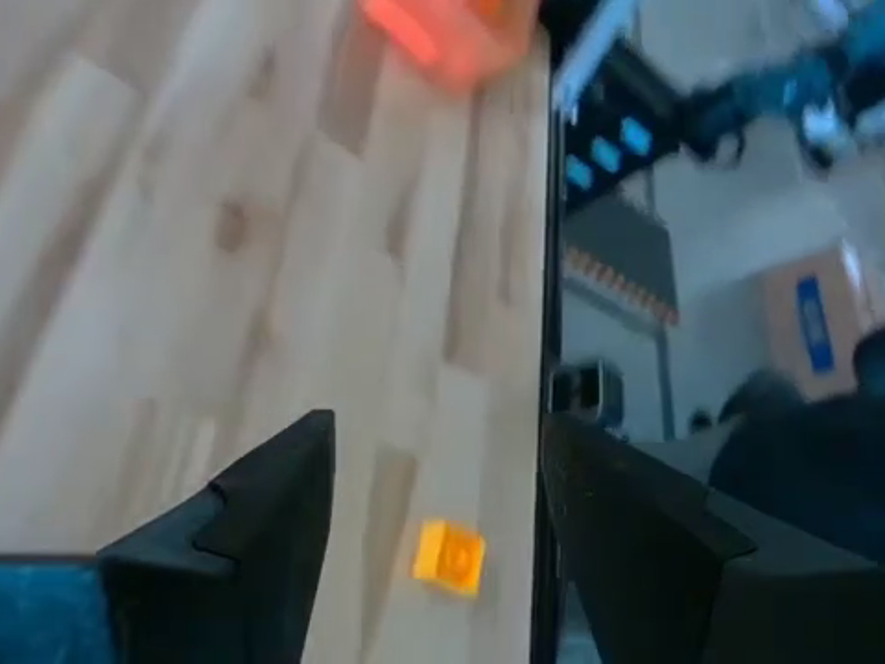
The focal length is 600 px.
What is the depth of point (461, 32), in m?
0.448
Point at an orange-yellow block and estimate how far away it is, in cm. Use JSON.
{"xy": [450, 554], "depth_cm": 33.9}
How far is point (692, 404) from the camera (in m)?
2.339
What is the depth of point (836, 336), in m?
2.649
